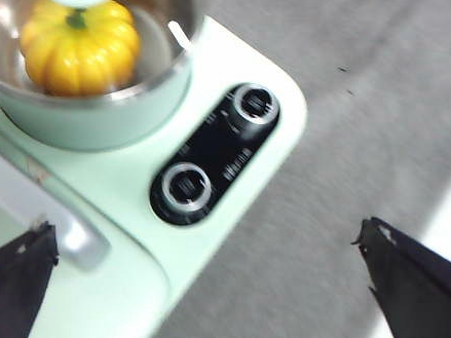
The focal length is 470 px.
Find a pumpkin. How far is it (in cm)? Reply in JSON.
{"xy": [80, 52], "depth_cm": 29.8}
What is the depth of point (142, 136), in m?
0.348
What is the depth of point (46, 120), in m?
0.290
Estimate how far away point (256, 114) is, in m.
0.356
